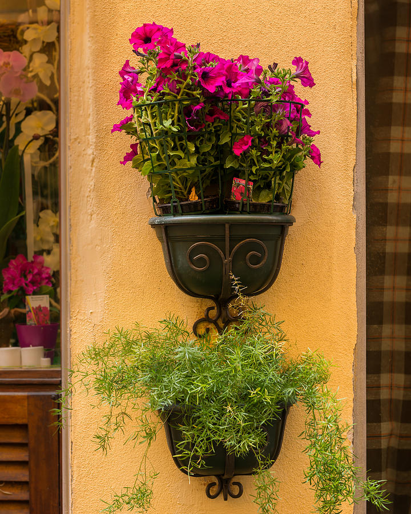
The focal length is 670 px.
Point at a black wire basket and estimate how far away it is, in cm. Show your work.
Pixel: (180, 156)
Edge pixels: (166, 100), (194, 213)
Size in pixels = sqrt((194 - 166)^2 + (213 - 100)^2) = 116 px
True size ≈ 28.4 cm
Distance = focal length * true size / size in pixels = 670 * 28.4 / 116 = 164.0 cm
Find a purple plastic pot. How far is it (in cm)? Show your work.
Pixel: (39, 337)
Edge pixels: (16, 329), (55, 341)
Size in pixels = sqrt((55 - 16)^2 + (341 - 329)^2) = 41 px
True size ≈ 12.8 cm
Distance = focal length * true size / size in pixels = 670 * 12.8 / 41 = 209.2 cm
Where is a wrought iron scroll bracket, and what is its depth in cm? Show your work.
Pixel: (226, 285)
Edge pixels: (208, 332), (228, 223)
Size in pixels = sqrt((228 - 208)^2 + (332 - 223)^2) = 111 px
True size ≈ 27.7 cm
Distance = focal length * true size / size in pixels = 670 * 27.7 / 111 = 167.2 cm
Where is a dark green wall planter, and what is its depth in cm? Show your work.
Pixel: (222, 256)
Edge pixels: (165, 260), (282, 250)
Size in pixels = sqrt((282 - 165)^2 + (260 - 250)^2) = 117 px
True size ≈ 29.1 cm
Distance = focal length * true size / size in pixels = 670 * 29.1 / 117 = 166.6 cm
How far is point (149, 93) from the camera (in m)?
1.62
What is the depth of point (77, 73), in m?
1.89
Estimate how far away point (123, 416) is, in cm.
182.5
